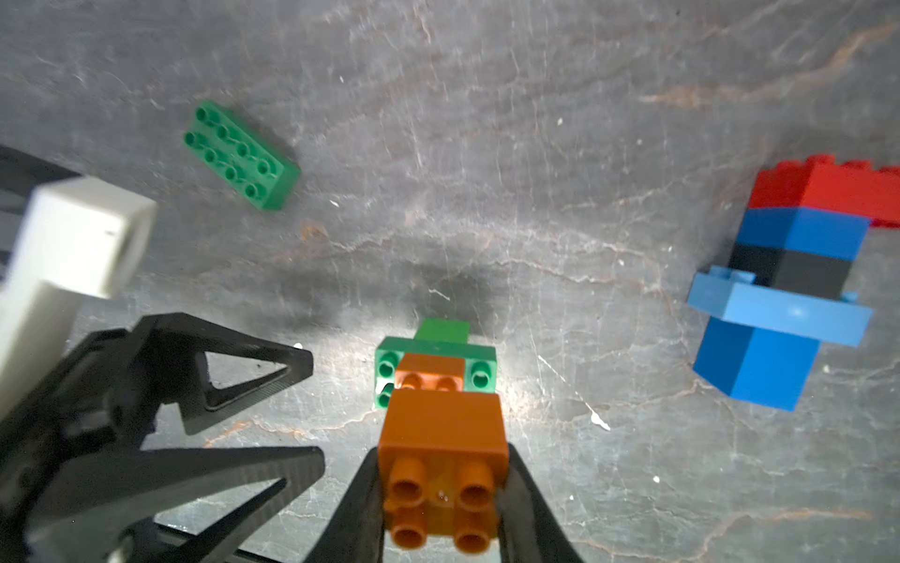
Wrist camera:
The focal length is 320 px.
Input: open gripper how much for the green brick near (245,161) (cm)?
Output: My estimate is 3.3 cm.
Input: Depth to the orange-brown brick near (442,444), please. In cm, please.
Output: 7.6 cm or so.
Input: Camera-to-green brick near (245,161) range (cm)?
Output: I'd say 19.7 cm.
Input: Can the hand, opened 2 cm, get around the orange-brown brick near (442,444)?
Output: no
